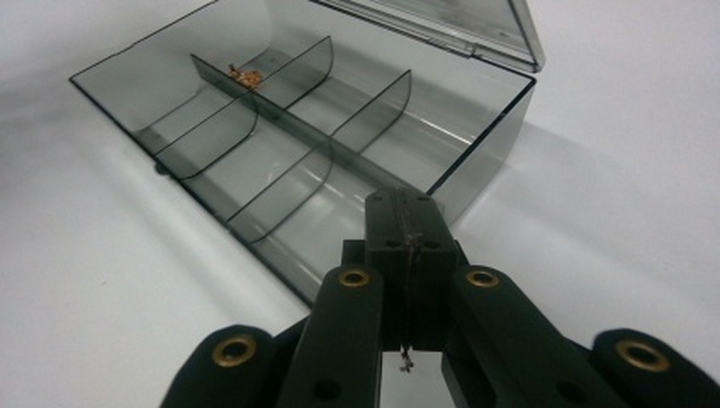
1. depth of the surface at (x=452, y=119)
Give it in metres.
0.195 metres.
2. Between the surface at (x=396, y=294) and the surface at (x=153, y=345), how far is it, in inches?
4.7 inches.
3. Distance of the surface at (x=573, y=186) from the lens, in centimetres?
17.2 centimetres.
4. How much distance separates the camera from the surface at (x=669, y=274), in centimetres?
14.4 centimetres.
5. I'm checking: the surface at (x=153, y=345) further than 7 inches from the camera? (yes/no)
No.
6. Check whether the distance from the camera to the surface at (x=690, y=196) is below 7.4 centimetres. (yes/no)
No.
